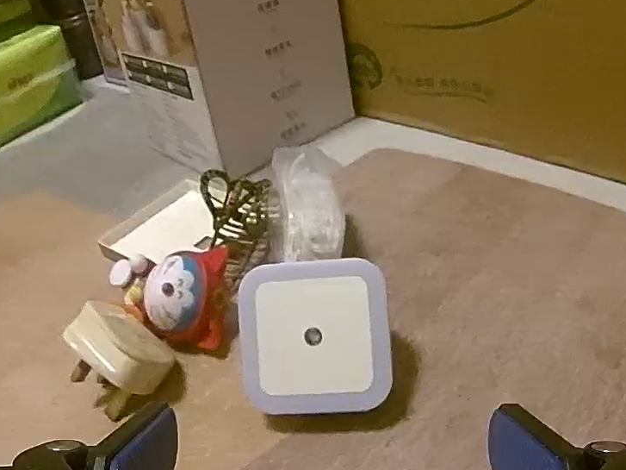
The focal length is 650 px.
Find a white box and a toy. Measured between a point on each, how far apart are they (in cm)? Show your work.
White box: at (222, 7), depth ~ 40.0 cm
Toy: at (179, 299), depth ~ 30.6 cm
Gap across the image ~ 18.6 cm
Depth gap = 40.0 - 30.6 = 9.4 cm
Total distance = sqrt(gap across the image**2 + depth gap**2) = sqrt(18.6**2 + 9.4**2) = 20.8 cm
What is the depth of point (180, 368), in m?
0.316
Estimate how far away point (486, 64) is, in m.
0.411
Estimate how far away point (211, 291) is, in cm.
31.2
